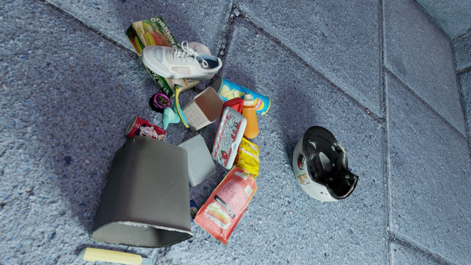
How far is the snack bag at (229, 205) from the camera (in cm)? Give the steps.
Opposite edges: (244, 171), (208, 233)
True size ≈ 20.9 cm
Size in the image = √((244 - 208)² + (233 - 171)²) = 72 px
Focal length ≈ 340 px
Depth = focal length × true size / size in the image = 340 × 20.9 / 72 = 98.7 cm
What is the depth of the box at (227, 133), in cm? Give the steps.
Opposite edges: (239, 97), (221, 165)
True size ≈ 21.0 cm
Size in the image = √((239 - 221)² + (165 - 97)²) = 70 px
Depth = focal length × true size / size in the image = 340 × 21.0 / 70 = 102.0 cm
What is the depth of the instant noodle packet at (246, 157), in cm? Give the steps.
Opposite edges: (243, 137), (254, 177)
True size ≈ 13.7 cm
Size in the image = √((254 - 243)² + (177 - 137)²) = 41 px
Depth = focal length × true size / size in the image = 340 × 13.7 / 41 = 113.6 cm
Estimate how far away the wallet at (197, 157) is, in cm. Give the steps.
Opposite edges: (187, 139), (204, 179)
True size ≈ 12.9 cm
Size in the image = √((204 - 187)² + (179 - 139)²) = 43 px
Depth = focal length × true size / size in the image = 340 × 12.9 / 43 = 102.0 cm
